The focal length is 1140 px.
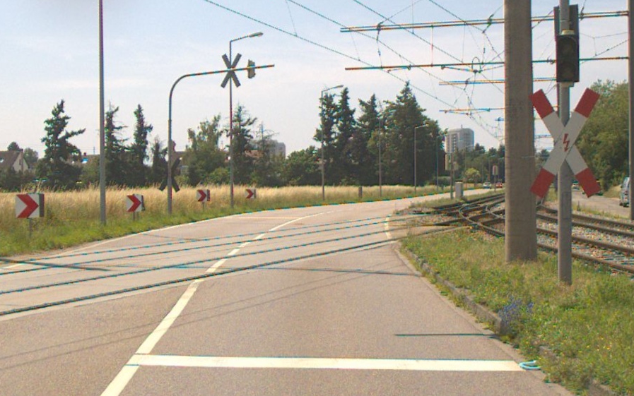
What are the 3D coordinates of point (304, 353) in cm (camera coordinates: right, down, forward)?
(-11, 126, 978)

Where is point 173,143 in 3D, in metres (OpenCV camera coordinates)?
(-5.50, -1.99, 43.61)

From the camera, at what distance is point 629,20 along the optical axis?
43.6m

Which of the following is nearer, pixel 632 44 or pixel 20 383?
pixel 20 383

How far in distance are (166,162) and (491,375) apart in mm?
35439

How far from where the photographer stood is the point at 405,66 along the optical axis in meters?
45.2

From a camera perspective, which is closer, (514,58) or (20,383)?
(20,383)

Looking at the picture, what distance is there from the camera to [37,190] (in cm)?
3070

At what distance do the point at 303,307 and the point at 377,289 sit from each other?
2.22m

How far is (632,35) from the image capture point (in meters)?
43.7

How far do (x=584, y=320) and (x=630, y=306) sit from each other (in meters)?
1.15

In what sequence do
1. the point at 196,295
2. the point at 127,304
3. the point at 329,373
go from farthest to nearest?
1. the point at 196,295
2. the point at 127,304
3. the point at 329,373

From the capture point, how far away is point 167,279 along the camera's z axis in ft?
54.0

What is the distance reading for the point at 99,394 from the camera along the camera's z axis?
788 centimetres

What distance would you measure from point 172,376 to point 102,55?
83.3 ft

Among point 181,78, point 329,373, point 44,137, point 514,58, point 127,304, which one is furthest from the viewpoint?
point 181,78

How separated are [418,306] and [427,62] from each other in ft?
106

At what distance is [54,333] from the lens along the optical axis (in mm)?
10684

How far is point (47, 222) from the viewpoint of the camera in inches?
1192

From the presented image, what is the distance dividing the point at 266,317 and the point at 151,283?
13.1 ft

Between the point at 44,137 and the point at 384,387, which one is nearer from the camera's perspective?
the point at 384,387

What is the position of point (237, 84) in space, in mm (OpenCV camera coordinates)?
(-2994, -4061, 42653)

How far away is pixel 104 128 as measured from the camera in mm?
32786
